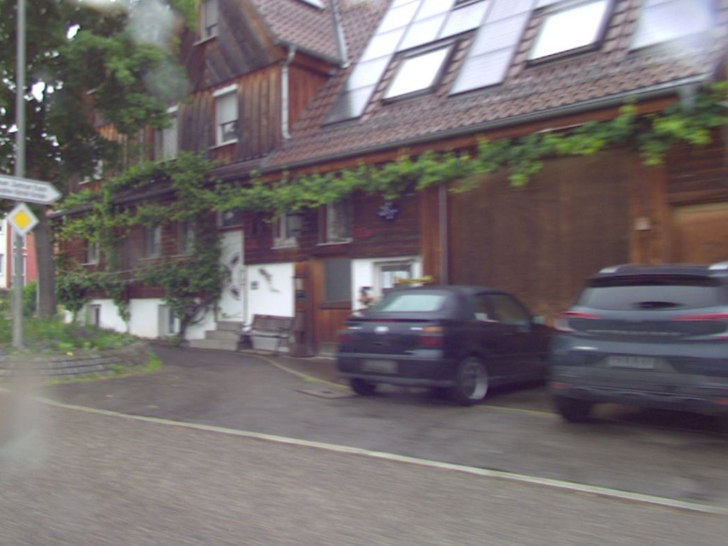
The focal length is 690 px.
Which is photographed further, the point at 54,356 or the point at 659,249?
the point at 659,249

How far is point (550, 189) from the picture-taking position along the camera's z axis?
11.6m

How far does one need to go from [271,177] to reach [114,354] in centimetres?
548

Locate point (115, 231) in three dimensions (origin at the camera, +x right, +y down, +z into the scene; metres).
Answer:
(-6.96, -1.14, 18.56)

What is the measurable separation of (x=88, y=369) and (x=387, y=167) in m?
6.43

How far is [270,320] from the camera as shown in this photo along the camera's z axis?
14916 mm

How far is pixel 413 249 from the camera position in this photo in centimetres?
1270

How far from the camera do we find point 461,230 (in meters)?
12.5

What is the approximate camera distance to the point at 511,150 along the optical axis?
11513 millimetres

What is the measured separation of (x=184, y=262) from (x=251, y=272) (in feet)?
6.49

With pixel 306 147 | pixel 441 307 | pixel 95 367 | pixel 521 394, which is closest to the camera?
pixel 441 307

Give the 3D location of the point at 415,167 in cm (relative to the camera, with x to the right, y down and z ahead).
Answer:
(82, -174, 1204)

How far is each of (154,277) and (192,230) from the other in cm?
163

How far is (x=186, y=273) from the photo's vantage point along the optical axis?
15.9 metres

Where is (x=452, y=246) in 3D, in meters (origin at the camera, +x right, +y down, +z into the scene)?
(1.46, -0.44, 12.42)

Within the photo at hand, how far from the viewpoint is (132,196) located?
17574 millimetres

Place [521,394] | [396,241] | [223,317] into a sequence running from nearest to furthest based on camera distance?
[521,394]
[396,241]
[223,317]

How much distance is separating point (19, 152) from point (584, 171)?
1044cm

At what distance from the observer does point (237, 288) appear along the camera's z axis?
52.1 ft

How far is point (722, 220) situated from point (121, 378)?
866 cm

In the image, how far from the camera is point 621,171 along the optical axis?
36.1 ft

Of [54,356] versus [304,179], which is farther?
[304,179]

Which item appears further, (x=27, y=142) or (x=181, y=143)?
(x=181, y=143)
